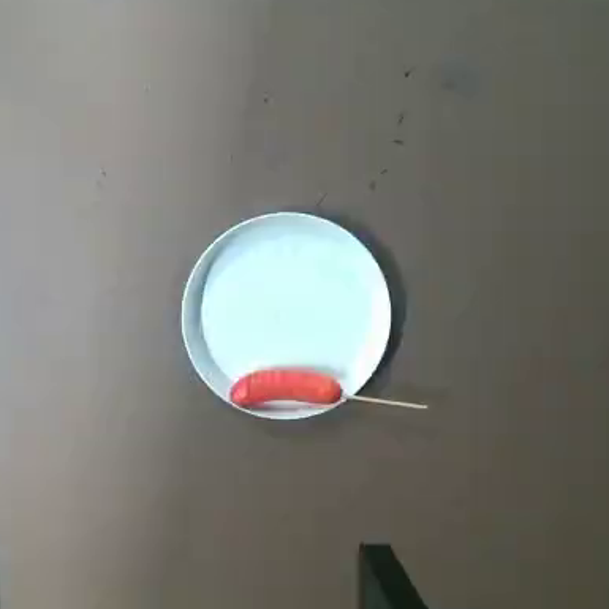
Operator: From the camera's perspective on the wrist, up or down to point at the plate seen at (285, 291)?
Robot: Looks like up.
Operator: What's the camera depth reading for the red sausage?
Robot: That's 540 millimetres.
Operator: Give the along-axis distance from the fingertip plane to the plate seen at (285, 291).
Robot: 402 millimetres.
